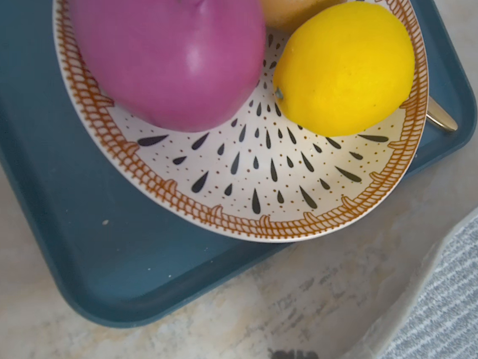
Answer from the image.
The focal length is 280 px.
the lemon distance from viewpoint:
142 millimetres
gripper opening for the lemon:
79 millimetres
